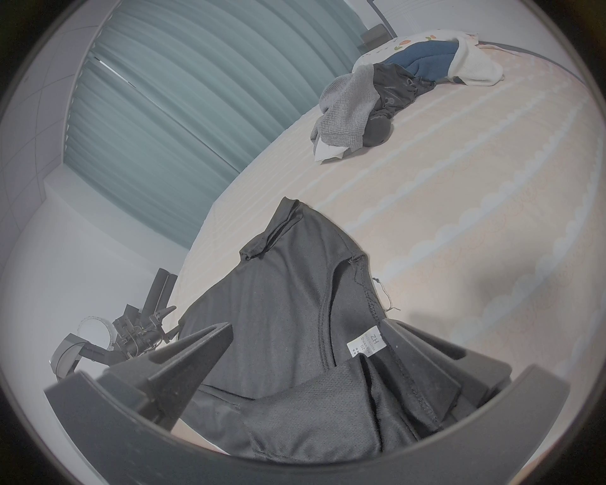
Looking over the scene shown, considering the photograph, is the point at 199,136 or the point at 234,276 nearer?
the point at 234,276

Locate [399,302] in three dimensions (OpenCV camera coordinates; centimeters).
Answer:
(8.5, 5.2, 12.5)

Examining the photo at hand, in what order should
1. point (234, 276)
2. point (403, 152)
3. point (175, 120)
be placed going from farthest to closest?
1. point (175, 120)
2. point (234, 276)
3. point (403, 152)

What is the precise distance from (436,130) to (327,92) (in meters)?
0.239

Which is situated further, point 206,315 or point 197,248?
point 197,248

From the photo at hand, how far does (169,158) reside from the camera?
4.001ft

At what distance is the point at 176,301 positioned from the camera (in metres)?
0.657

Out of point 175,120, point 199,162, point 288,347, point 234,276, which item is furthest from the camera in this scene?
point 199,162

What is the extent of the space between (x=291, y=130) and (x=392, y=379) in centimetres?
113.9

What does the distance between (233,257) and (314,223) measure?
268mm

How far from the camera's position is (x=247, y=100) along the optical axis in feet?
3.293

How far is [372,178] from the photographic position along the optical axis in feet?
0.722

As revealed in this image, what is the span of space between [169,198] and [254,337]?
212.0 centimetres

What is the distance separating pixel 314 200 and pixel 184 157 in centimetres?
169.4

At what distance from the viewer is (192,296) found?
0.512 metres

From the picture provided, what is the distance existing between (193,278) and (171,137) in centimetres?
143.0

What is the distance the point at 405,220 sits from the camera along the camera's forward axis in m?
0.157

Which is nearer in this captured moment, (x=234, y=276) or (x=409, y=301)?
(x=409, y=301)

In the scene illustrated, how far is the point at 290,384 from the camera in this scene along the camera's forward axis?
0.142 metres

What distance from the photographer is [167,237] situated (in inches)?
78.27

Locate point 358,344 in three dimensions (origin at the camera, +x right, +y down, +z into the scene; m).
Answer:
(0.050, 0.091, 0.128)

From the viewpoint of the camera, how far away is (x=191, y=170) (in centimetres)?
136.7

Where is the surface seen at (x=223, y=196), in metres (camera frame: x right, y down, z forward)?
(-0.626, -0.370, 1.190)
